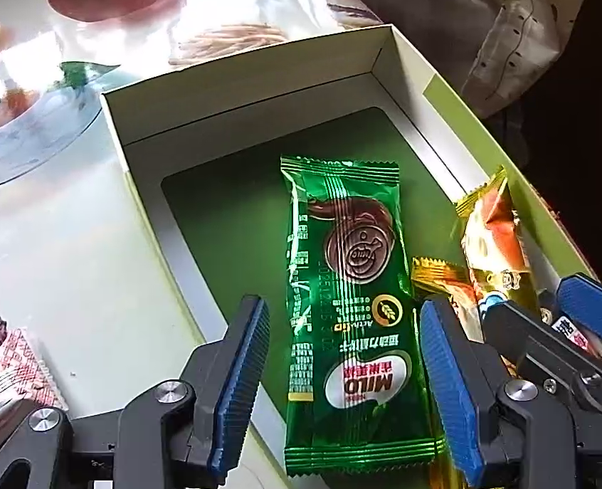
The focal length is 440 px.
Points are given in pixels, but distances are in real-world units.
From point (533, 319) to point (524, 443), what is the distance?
7.3 cm

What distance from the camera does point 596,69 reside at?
0.647 meters

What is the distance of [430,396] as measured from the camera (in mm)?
150

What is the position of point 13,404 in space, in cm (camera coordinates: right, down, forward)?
(-9.7, 5.6, 11.7)

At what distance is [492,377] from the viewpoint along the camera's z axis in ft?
0.273

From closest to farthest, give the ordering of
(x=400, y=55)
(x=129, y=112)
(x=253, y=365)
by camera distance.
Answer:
(x=253, y=365), (x=129, y=112), (x=400, y=55)

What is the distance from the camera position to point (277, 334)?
161mm

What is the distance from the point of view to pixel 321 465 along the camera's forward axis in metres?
0.135

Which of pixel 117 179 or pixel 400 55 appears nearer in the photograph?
pixel 117 179

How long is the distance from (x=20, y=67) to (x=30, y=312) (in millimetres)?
136

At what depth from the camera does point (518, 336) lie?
12.7cm

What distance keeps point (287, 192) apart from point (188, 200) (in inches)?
1.67

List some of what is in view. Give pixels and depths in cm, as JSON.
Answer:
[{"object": "fruit-print tablecloth", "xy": [8, 3], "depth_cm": 20.7}, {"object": "green floor", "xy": [228, 209], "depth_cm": 17.7}, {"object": "green Milo packet", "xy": [354, 308], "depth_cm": 15.6}]

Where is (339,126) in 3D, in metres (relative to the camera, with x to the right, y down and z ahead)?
(0.018, -0.057, 0.207)

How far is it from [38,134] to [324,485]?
19.2cm

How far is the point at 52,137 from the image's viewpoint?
177 millimetres

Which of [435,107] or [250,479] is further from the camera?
[435,107]

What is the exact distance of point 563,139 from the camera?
29.72 inches
